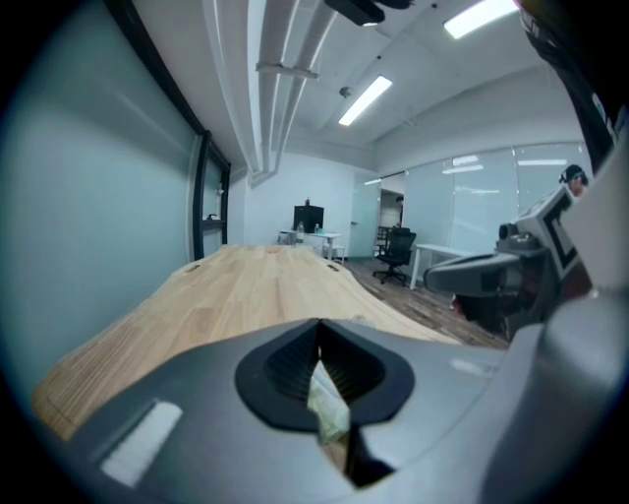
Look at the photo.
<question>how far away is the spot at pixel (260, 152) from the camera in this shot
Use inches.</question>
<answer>87.4in</answer>
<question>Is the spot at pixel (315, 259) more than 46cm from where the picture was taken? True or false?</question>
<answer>true</answer>
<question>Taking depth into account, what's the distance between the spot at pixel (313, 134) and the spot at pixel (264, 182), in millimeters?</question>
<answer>1746mm</answer>
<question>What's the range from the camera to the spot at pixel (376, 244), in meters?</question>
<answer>4.214m</answer>
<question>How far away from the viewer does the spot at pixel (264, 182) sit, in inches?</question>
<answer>119.2in</answer>
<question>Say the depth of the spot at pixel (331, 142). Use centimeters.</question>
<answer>336.8cm</answer>
